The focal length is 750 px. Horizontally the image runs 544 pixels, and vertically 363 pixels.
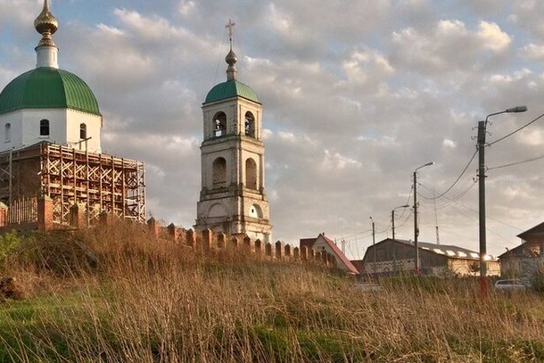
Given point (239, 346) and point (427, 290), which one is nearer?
point (239, 346)

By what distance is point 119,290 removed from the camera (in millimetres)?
9298

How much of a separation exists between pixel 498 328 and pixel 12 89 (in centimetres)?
3662

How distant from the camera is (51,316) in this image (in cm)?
840

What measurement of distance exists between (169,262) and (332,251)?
4680 centimetres

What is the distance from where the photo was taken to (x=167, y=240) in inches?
871

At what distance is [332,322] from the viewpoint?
9.50 m

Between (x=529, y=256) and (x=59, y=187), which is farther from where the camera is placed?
(x=529, y=256)

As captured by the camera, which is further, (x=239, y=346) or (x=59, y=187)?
(x=59, y=187)

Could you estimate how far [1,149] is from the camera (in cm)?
4092

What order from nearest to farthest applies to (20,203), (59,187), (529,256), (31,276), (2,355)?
(2,355) < (31,276) < (20,203) < (59,187) < (529,256)

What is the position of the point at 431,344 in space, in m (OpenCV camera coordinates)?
(1.67, 1.74, 8.30)

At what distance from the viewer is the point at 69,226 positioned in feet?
79.7

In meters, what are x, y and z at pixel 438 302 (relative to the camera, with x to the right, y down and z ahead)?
(2.41, 1.78, 11.47)

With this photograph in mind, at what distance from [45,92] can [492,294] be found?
31.2 m

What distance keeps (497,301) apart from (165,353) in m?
8.47

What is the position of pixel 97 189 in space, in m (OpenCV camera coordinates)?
(-9.54, 0.44, 40.51)

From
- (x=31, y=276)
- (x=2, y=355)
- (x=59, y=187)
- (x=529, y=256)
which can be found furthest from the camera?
(x=529, y=256)

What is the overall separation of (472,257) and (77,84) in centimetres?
5149

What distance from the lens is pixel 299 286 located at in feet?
36.0

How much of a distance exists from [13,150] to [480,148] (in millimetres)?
25159

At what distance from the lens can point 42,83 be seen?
41037 millimetres

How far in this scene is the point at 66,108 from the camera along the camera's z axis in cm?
4051
